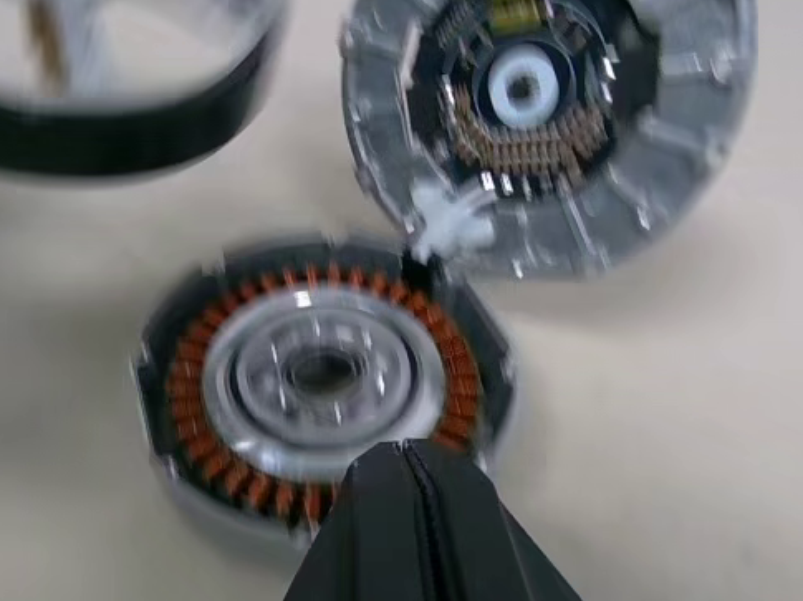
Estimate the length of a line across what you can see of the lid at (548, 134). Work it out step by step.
Physical size ~ 9.2 cm
Edges: (348, 134), (734, 134)
Apparent size = 734 - 348 = 386 px
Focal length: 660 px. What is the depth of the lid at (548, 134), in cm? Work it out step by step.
Depth = focal length * physical size / apparent size = 660 * 9.2 / 386 = 15.7 cm
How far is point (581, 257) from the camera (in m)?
0.163
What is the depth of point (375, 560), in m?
0.067
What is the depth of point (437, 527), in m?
0.071
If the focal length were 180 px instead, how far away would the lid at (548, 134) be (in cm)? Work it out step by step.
Depth = focal length * physical size / apparent size = 180 * 9.2 / 386 = 4.3 cm
